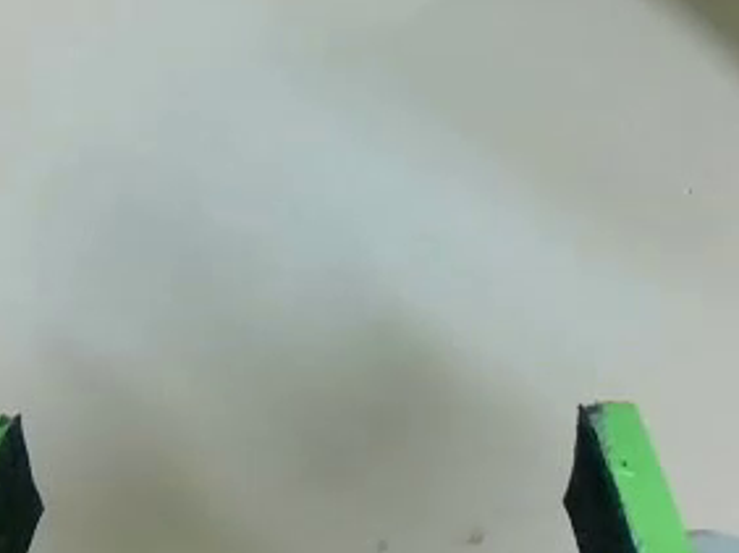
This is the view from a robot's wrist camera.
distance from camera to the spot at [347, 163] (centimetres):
25.1
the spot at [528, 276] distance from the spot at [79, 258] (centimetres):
12.2
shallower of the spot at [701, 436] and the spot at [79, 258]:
spot at [79, 258]
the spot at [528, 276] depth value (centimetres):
26.2
